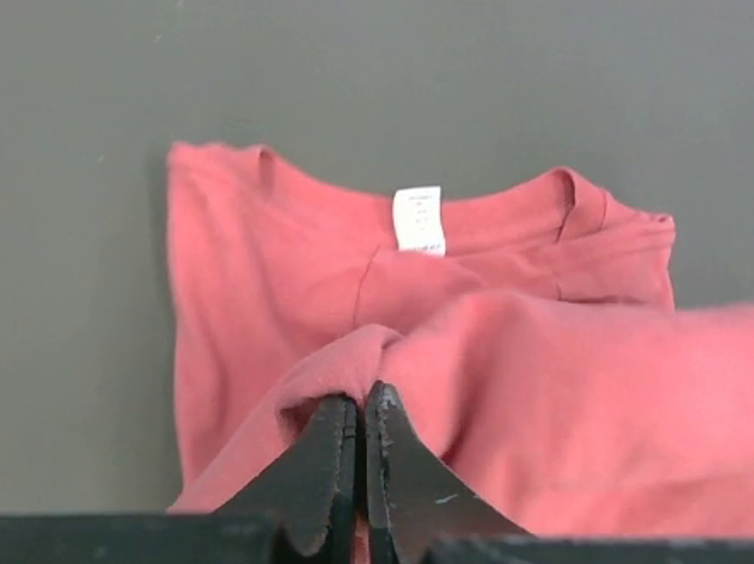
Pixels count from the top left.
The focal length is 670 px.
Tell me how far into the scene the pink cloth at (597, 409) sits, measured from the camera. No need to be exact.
About 19 centimeters
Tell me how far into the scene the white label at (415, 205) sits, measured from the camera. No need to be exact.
About 33 centimeters
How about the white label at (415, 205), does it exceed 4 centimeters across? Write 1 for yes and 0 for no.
0
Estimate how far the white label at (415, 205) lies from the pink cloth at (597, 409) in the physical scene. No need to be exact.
About 17 centimeters
